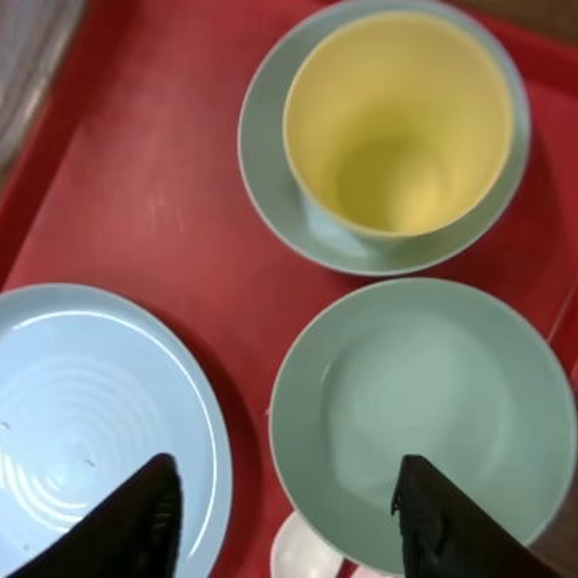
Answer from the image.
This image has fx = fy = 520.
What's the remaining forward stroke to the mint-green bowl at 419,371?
14.0cm
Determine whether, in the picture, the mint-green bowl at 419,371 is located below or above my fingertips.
above
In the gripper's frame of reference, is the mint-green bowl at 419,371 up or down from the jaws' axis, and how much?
down 7.0cm
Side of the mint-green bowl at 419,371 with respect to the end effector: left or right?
right
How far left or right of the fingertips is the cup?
right 3.5cm
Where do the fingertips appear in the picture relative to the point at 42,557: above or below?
above
